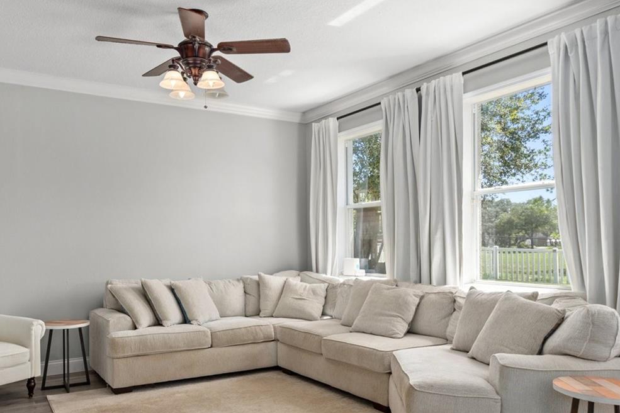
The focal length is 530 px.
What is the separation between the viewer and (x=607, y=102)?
3603 millimetres

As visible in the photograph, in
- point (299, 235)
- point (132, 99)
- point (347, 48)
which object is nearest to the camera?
point (347, 48)

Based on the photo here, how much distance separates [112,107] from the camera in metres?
5.43

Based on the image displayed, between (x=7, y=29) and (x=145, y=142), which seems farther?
(x=145, y=142)

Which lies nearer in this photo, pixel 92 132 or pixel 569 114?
pixel 569 114

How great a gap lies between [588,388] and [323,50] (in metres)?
3.25

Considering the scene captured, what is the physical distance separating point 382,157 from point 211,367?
8.69ft

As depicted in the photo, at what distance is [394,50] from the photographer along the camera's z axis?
4.66m

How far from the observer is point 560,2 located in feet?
12.7

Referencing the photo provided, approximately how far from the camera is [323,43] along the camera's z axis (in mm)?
4431

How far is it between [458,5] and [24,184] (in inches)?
158

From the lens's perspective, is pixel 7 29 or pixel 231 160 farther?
pixel 231 160

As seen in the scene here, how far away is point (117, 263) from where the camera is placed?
5.31 m

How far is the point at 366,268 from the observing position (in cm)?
594

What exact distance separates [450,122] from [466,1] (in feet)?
3.78

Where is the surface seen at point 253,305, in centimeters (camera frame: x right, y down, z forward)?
(-61, 107, 555)

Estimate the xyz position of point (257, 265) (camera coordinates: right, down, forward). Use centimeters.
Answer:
(-64, 73, 630)

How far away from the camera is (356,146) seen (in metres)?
6.26

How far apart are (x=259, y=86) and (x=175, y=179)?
4.46 feet

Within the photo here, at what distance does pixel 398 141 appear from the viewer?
5.20m

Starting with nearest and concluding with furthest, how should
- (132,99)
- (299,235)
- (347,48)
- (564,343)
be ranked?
1. (564,343)
2. (347,48)
3. (132,99)
4. (299,235)

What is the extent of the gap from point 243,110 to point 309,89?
947mm

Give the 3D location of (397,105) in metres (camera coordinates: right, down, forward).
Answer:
(0.83, -0.96, 5.27)
